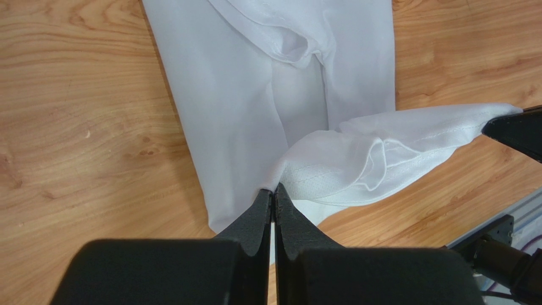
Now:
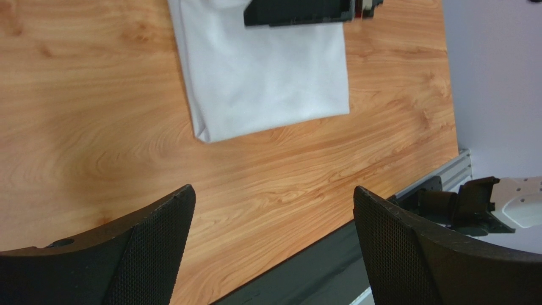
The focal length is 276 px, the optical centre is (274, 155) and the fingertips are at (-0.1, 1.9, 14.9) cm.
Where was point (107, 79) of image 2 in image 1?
[113, 205]
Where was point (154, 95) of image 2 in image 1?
[165, 208]
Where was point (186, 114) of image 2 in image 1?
[202, 218]
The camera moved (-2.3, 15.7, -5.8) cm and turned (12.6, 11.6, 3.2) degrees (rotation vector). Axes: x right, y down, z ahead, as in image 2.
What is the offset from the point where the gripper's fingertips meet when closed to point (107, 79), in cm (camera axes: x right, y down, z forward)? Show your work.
In image 1: (113, 205)
Lens distortion: small
Without the rotation = (113, 205) rotated by (-12.6, -11.6, -3.2) degrees = (15, 300)
Shift in y = 300 - 79 = 221 px
Pixels from centre = 300 - 155 = 145 px
Depth = (focal length * move down - pixels from centre * move ahead) / shift = (276 * 15.7 - 145 * (-5.8)) / 221 = (4333.2 - (-841)) / 221 = 5174.2 / 221 = 23.4 cm
Right of the camera ≈ -14.4 cm
Down from the camera ≈ -6.5 cm
From the fingertips = (right, down, depth) - fingertips = (-14.4, -6.5, 23.4) - (-0.1, 1.9, 14.9) = (-14.3, -8.4, 8.5) cm
Between the fingers? no
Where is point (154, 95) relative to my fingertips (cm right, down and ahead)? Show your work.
In image 1: (165, 208)
Lens distortion: small
Without the rotation = (165, 208) rotated by (-12.6, -11.6, -3.2) degrees = (87, 295)
Shift in y = 295 - 95 = 200 px
Pixels from centre = 295 - 155 = 140 px
Depth = (focal length * move down - pixels from centre * move ahead) / shift = (276 * 15.7 - 140 * (-5.8)) / 200 = (4333.2 - (-812)) / 200 = 5145.2 / 200 = 25.7 cm
Right of the camera = (x - centre x) * depth / focal length = (154 - 274) * 25.7 / 276 = -11.2 cm
Down from the camera = (y - centre y) * depth / focal length = (95 - 155) * 25.7 / 276 = -5.6 cm
From the fingertips = (right, down, depth) - fingertips = (-11.2, -5.6, 25.7) - (-0.1, 1.9, 14.9) = (-11.1, -7.5, 10.8) cm
Between the fingers? no
